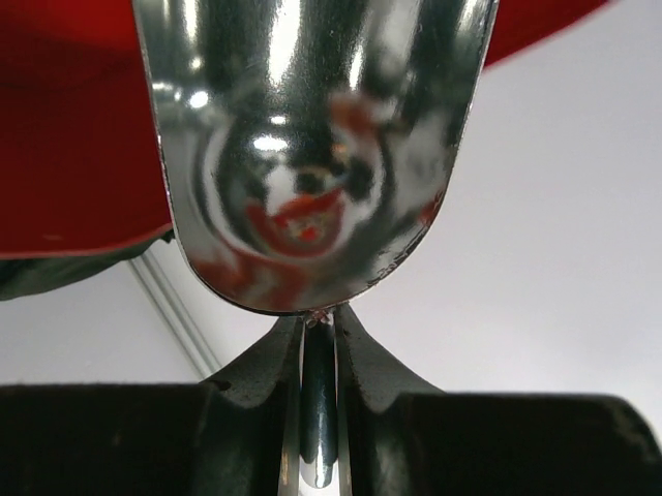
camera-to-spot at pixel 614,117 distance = 12 in
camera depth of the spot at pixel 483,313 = 17 in
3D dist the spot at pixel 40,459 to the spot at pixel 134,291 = 26 in
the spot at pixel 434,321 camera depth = 18 in
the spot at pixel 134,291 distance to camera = 25 in
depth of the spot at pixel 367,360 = 3 in
